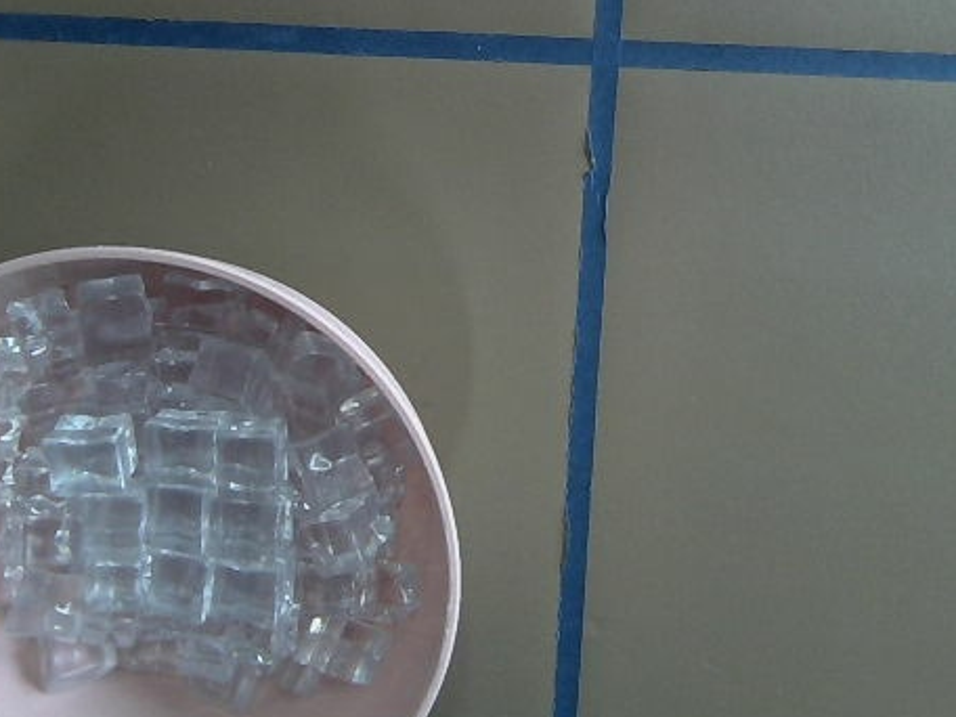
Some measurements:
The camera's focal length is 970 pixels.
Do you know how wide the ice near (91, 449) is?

I'd estimate 3.2 cm.

